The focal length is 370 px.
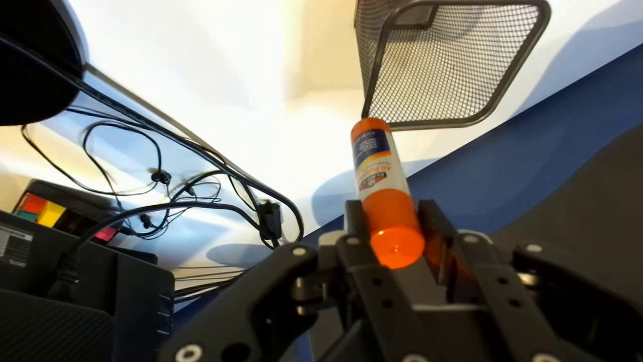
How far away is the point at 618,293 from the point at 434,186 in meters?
0.421

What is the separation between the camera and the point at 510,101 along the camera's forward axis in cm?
44.4

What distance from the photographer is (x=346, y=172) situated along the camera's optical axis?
49.9 centimetres

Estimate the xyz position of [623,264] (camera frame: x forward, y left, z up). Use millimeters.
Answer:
(267, -218, -59)

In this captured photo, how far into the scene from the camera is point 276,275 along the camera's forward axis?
0.351ft

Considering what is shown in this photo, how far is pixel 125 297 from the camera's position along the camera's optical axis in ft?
1.124

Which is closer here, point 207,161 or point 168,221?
point 207,161

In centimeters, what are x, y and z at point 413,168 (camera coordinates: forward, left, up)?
(52.2, -12.9, 2.1)

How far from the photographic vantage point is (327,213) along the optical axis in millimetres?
580

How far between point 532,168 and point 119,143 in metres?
0.464

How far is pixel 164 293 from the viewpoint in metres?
0.398

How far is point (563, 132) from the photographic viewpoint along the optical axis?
427 millimetres

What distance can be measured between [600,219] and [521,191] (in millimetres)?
148

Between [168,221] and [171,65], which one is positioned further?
[168,221]

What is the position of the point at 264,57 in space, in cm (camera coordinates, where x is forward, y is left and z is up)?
(33.2, 5.2, 11.3)

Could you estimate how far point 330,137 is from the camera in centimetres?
43.4

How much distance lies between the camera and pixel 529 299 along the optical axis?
0.090m

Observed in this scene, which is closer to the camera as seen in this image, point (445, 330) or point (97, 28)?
point (445, 330)

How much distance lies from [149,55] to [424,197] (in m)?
0.375

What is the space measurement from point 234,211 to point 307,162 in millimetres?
136

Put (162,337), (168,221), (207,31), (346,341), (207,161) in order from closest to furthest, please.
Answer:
(346,341) → (207,31) → (162,337) → (207,161) → (168,221)

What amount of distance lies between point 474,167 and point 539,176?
76 millimetres

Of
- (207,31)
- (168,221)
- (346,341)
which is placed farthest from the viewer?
(168,221)
